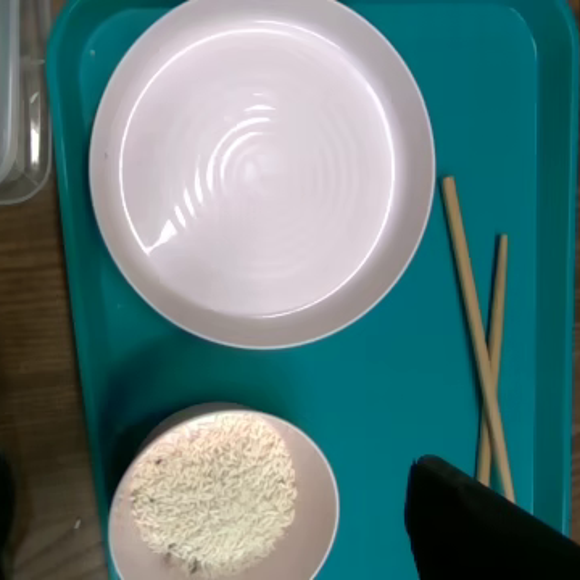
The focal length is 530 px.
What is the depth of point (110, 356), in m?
0.29
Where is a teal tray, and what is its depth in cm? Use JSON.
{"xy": [374, 387], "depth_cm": 32.5}
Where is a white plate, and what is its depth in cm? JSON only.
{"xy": [263, 145], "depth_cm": 28.5}
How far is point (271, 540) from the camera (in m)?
0.30
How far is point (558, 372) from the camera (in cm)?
33.8
